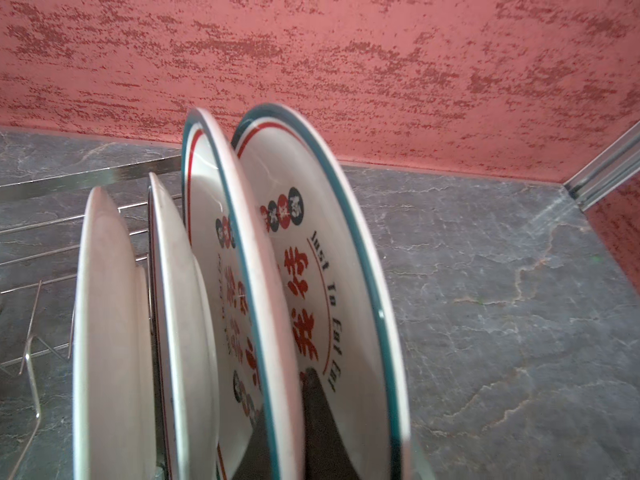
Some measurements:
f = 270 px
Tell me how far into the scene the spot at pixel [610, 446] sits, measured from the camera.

Approx. 10.2 in.

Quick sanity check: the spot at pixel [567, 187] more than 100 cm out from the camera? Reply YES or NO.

NO.

